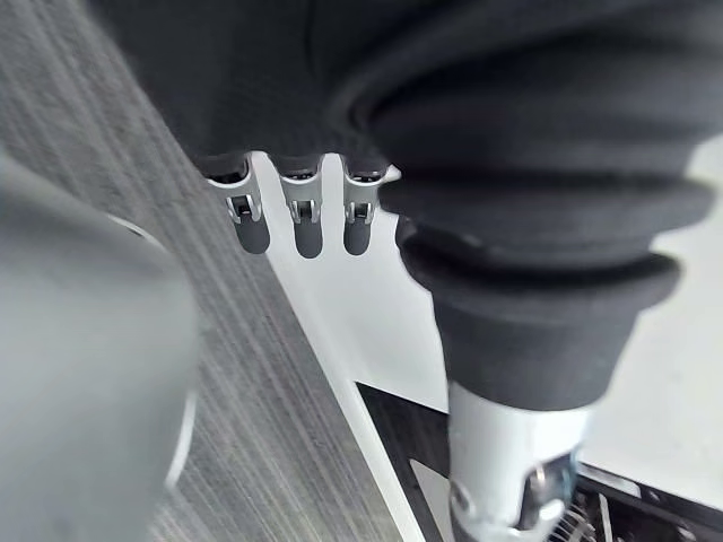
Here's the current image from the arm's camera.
* **lens-to-spot at pixel (461,326) distance:** 7.2 centimeters.
* **spatial distance the spot at pixel (101,394) to the spot at pixel (27,304):** 4.2 centimeters.
* **camera depth of the spot at pixel (101,394):** 13.1 centimeters.
* **farther object (the spot at pixel (27,304) | the spot at pixel (347,89)):** The spot at pixel (27,304).
* **the spot at pixel (526,312) z distance from camera:** 6.1 centimeters.
* **the spot at pixel (419,256) distance from viewpoint:** 7.4 centimeters.
* **the spot at pixel (32,352) range from camera:** 10.5 centimeters.
